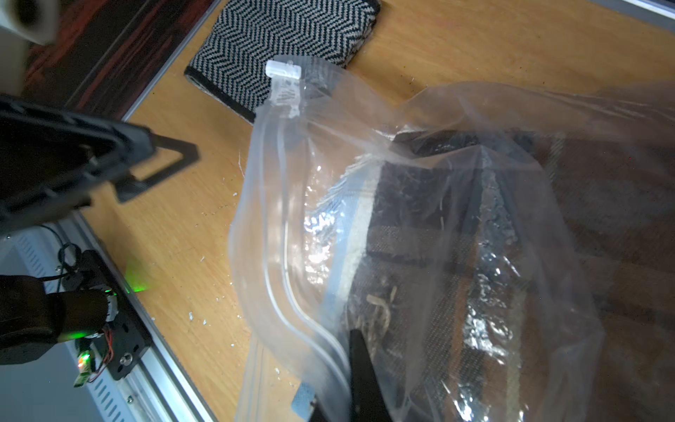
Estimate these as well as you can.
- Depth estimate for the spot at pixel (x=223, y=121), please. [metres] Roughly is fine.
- 0.39 metres or so.
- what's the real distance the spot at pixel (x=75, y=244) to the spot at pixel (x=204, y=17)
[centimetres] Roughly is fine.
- My estimate is 45 centimetres.
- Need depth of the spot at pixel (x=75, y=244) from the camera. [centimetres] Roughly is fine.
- 40 centimetres or so.
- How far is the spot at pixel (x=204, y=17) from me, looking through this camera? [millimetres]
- The camera is 459 millimetres from the spot at pixel (x=204, y=17).
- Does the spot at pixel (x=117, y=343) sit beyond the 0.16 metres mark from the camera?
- yes
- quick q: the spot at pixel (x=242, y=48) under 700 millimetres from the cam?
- yes
